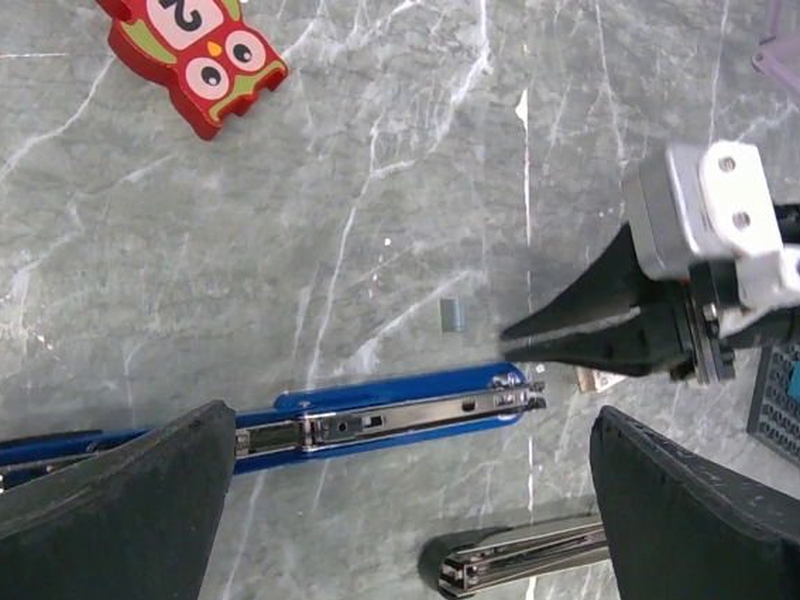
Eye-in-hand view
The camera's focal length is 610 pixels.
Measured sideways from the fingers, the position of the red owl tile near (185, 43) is 10 centimetres left.
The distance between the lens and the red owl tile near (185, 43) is 25 centimetres.
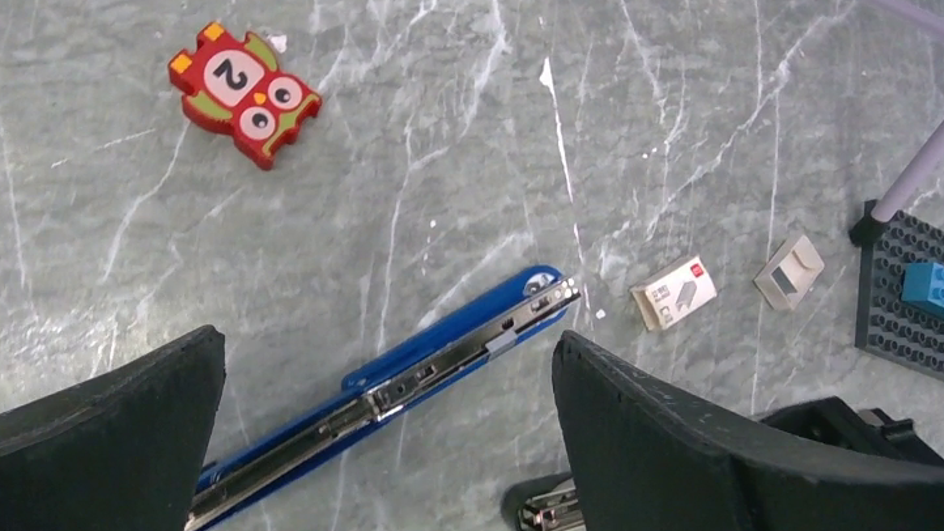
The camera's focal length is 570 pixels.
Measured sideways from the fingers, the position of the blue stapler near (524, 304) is 7 centimetres right.
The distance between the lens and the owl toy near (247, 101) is 29 centimetres.
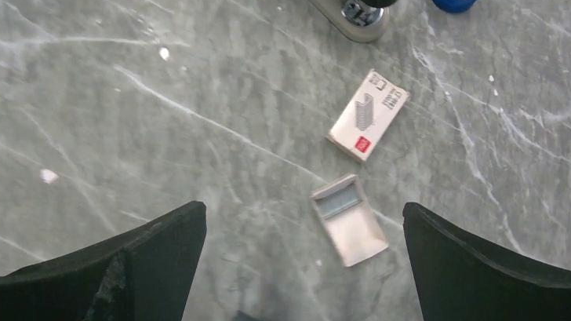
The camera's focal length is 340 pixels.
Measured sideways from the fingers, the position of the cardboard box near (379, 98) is 5 centimetres right.
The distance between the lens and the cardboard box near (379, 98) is 22 centimetres.
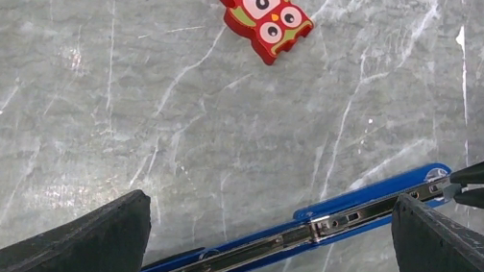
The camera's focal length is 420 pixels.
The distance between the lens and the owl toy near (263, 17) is 33 centimetres.
